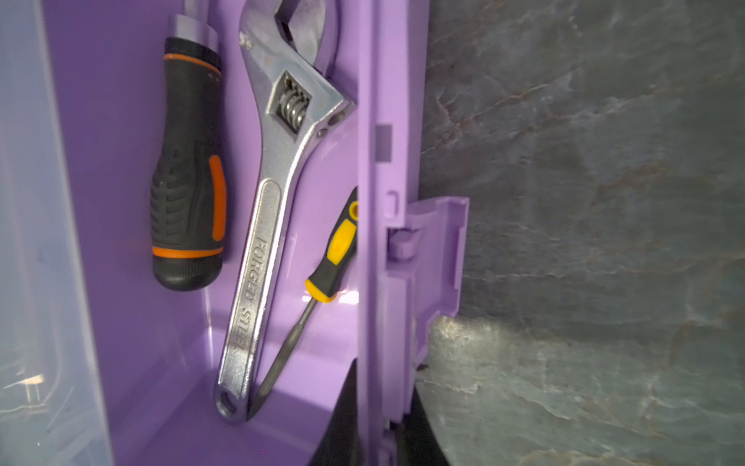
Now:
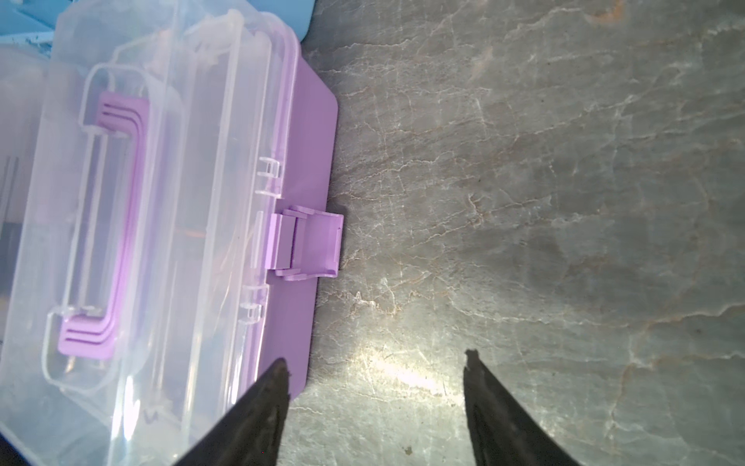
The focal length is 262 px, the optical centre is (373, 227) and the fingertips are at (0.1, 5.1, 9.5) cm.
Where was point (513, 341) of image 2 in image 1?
[511, 306]
